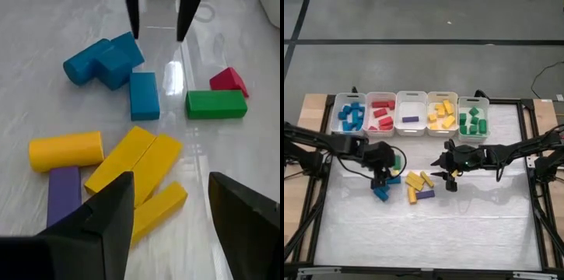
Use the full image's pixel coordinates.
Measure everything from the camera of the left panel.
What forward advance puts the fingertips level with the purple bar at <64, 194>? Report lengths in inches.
3.1
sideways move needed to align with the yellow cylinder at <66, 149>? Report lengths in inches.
3.1 left
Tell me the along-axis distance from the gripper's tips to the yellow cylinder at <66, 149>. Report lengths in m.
0.101
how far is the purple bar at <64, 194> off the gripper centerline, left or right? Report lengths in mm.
77 left
